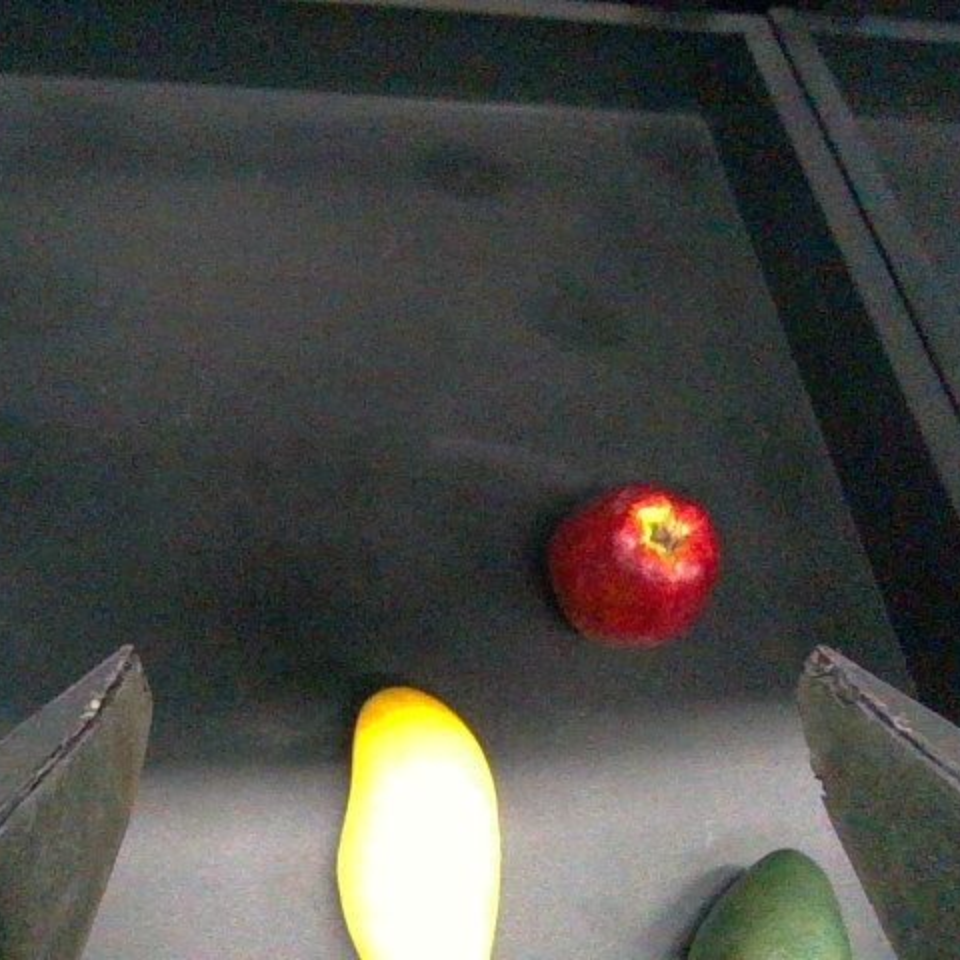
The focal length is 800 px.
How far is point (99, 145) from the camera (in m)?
0.519
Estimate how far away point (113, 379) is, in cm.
43.2
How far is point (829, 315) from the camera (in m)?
0.468
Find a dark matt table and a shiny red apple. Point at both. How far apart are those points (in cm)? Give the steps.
Dark matt table: pixel (257, 401), depth ~ 43.5 cm
Shiny red apple: pixel (635, 567), depth ~ 33.2 cm
Gap in the image plane ~ 19.3 cm
Depth gap = 43.5 - 33.2 = 10.3 cm
Total distance = sqrt(gap in the image plane**2 + depth gap**2) = sqrt(19.3**2 + 10.3**2) = 21.9 cm
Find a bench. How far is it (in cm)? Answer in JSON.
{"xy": [257, 301], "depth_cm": 47.0}
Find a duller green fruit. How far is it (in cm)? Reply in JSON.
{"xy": [775, 911], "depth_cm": 30.3}
